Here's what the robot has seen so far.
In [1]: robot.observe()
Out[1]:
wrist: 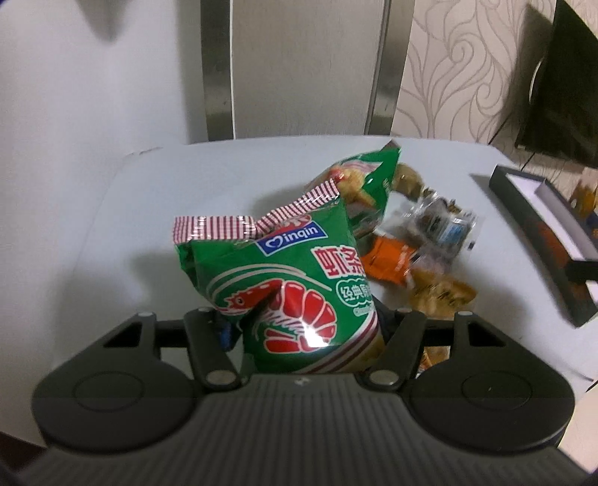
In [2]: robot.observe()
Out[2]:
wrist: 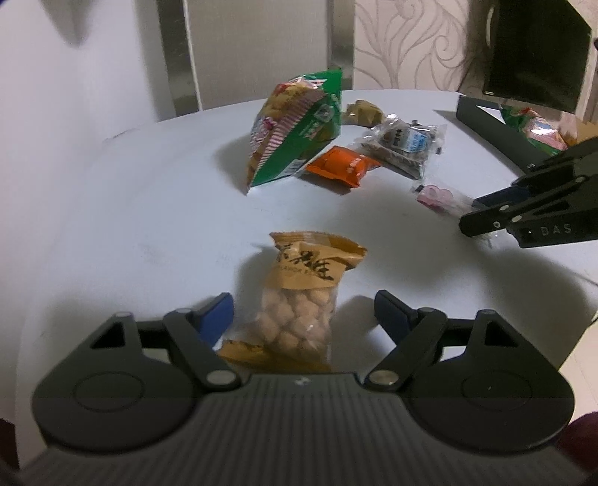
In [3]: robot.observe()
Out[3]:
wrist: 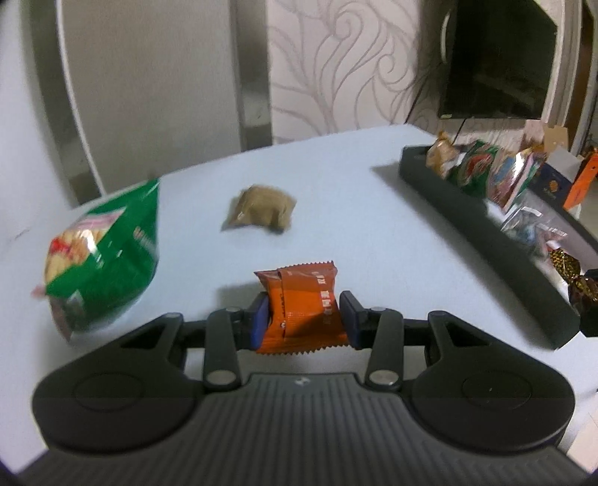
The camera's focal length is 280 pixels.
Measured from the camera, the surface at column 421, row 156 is 34 cm away.
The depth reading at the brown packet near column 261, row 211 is 26 cm.
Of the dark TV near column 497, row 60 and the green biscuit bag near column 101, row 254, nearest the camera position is the green biscuit bag.
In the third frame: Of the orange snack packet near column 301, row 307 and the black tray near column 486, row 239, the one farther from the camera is the black tray.
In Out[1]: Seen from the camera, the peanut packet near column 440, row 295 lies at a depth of 20 cm.
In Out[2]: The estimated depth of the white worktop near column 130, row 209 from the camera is 24 cm.
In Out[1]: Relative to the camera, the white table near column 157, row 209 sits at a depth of 30 cm.
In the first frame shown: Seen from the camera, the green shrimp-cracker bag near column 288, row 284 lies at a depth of 9 cm.
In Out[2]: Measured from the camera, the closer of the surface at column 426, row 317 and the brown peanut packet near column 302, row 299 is the surface at column 426, row 317.
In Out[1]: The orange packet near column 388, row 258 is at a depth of 24 cm.
